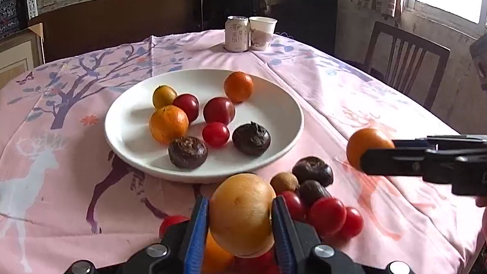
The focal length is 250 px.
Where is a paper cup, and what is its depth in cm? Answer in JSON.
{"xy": [262, 32], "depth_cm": 61.7}
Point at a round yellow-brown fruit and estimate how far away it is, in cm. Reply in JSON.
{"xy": [242, 214], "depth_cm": 10.9}
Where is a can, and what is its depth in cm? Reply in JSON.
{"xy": [237, 33], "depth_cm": 60.8}
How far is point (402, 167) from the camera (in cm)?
13.4
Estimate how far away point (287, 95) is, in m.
0.363
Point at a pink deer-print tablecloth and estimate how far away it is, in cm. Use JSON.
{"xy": [38, 200], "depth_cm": 21.5}
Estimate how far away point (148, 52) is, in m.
0.608
